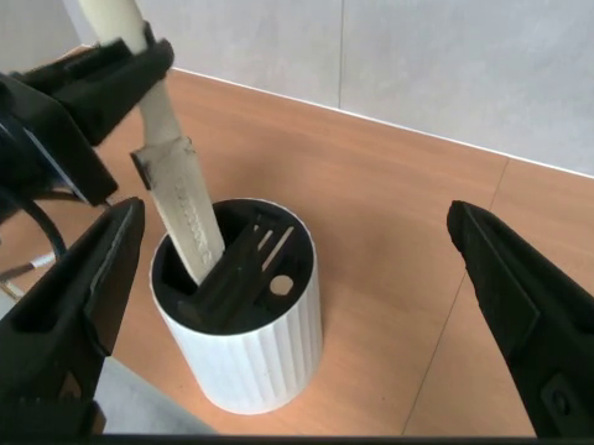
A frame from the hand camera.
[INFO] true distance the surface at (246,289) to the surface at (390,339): 24cm
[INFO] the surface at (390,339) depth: 50cm
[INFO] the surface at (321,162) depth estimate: 72cm
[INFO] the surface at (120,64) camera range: 21cm
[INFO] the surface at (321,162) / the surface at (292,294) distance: 41cm
